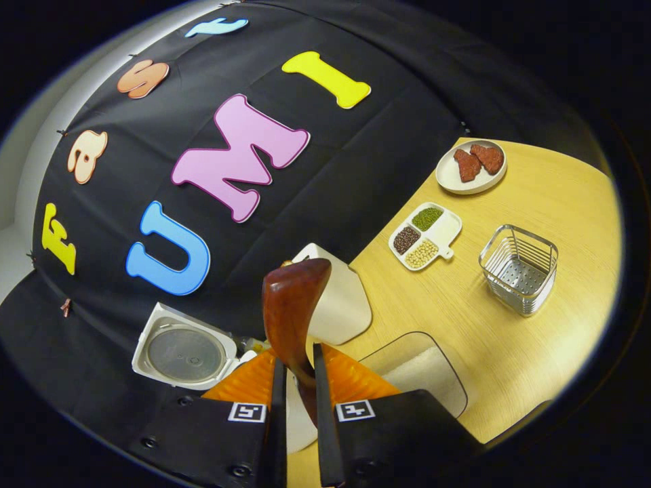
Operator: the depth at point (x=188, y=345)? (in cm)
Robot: 38.6 cm
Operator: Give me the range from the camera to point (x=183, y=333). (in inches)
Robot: 14.7 in
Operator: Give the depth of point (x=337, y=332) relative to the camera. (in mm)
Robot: 424 mm
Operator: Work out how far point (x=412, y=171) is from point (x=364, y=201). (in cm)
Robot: 21.3 cm
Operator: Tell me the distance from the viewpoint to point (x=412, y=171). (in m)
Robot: 0.651 m
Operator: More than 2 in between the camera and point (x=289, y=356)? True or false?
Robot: true
